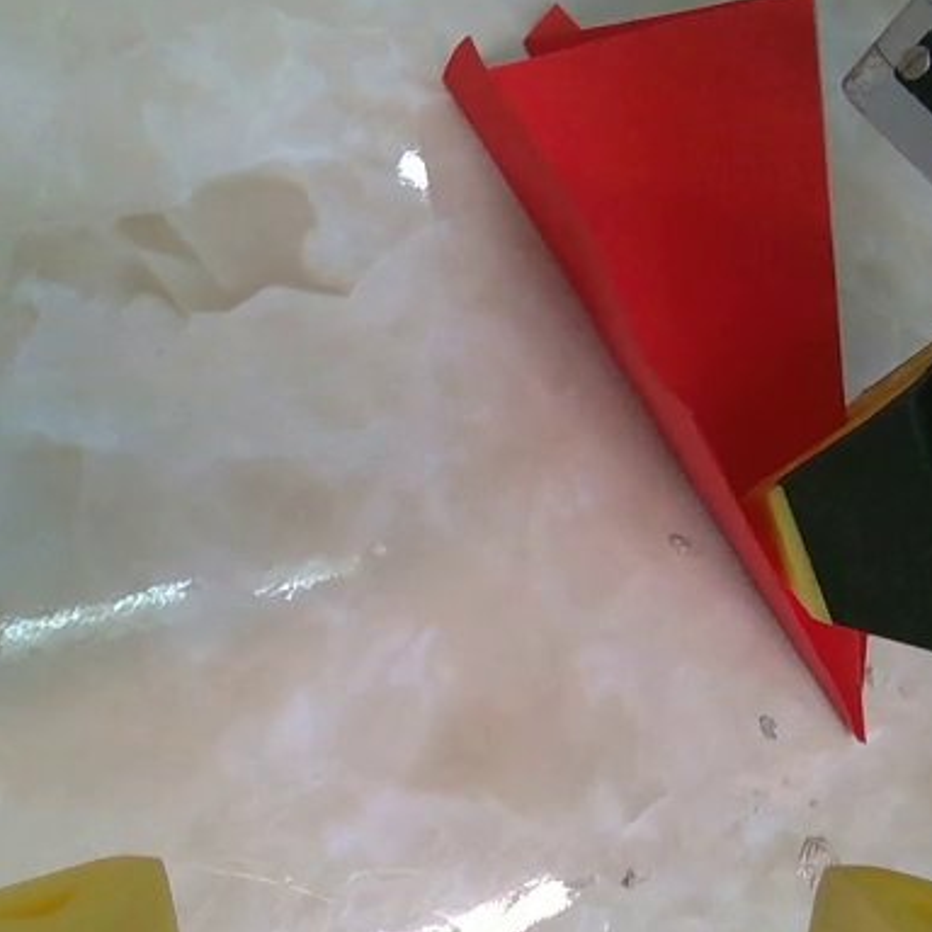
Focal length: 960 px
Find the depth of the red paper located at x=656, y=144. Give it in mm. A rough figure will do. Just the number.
240
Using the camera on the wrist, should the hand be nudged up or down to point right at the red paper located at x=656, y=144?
up
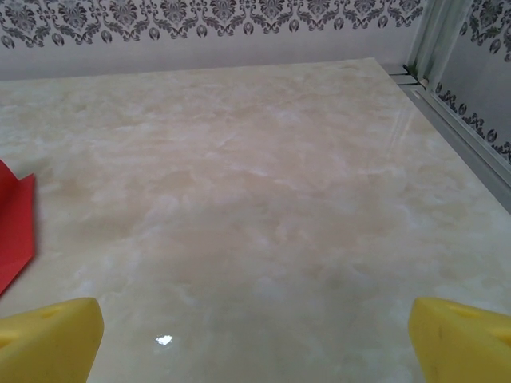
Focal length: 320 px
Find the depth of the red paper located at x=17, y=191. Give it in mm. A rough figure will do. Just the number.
249
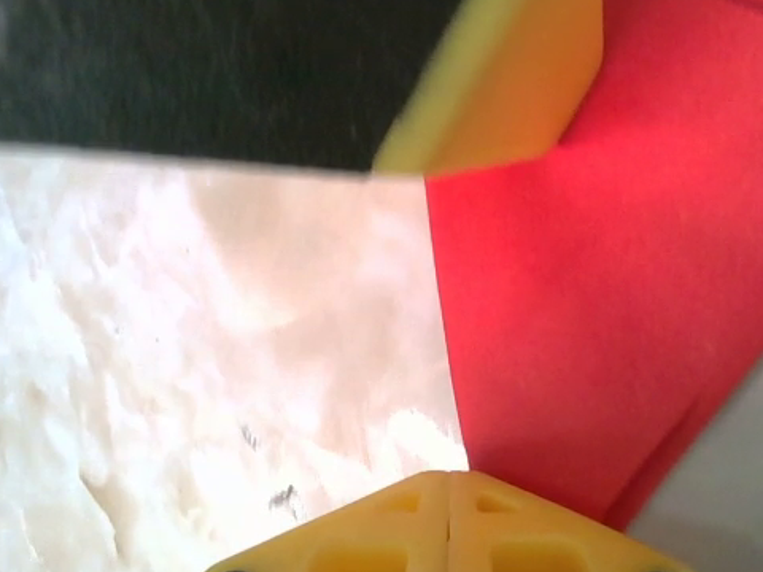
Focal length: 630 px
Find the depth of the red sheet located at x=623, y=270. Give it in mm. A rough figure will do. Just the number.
85
